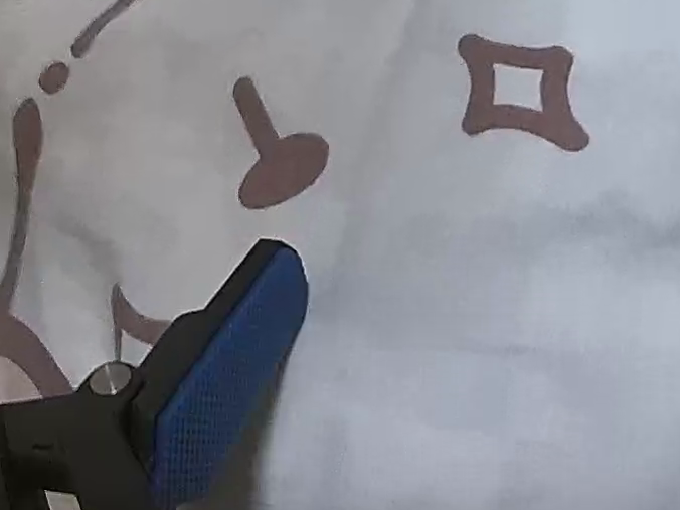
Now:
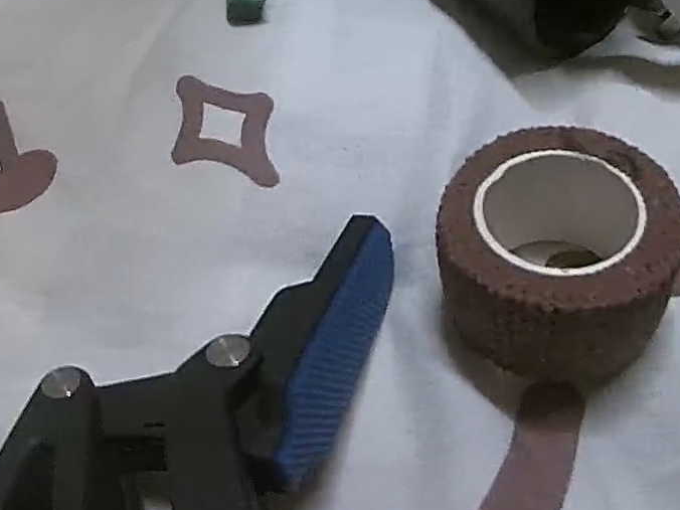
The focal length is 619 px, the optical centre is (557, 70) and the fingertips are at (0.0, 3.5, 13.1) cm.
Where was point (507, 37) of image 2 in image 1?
out of view
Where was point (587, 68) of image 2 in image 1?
out of view
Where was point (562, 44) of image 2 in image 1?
out of view
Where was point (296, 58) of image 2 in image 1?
[588, 4]
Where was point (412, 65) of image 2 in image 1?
out of view
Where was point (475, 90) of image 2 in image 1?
out of view
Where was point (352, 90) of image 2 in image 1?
[660, 37]
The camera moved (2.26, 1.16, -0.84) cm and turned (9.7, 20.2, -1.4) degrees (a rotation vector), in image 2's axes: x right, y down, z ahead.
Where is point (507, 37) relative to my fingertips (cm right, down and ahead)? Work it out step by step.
In image 1: out of view, so can't triangulate
Depth ≈ 16.1 cm
Right of the camera = (x − centre x) × depth / focal length = (507 − 557) × 16.1 / 619 = -1.3 cm
Down from the camera = (y − centre y) × depth / focal length = (37 − 70) × 16.1 / 619 = -0.9 cm
Offset = (right, down, depth) − fingertips = (-1.3, -0.9, 16.1) − (0.0, 3.5, 13.1) = (-1.3, -4.4, 3.0) cm
Would the fingertips close on that exact spot? no
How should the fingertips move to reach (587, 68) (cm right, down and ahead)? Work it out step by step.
In image 1: out of view, so can't triangulate
Depth ≈ 15.8 cm
Right of the camera = (x − centre x) × depth / focal length = (587 − 557) × 15.8 / 619 = 0.8 cm
Down from the camera = (y − centre y) × depth / focal length = (68 − 70) × 15.8 / 619 = -0.1 cm
Offset = (right, down, depth) − fingertips = (0.8, -0.1, 15.8) − (0.0, 3.5, 13.1) = (0.8, -3.6, 2.7) cm
Would the fingertips close on that exact spot? no
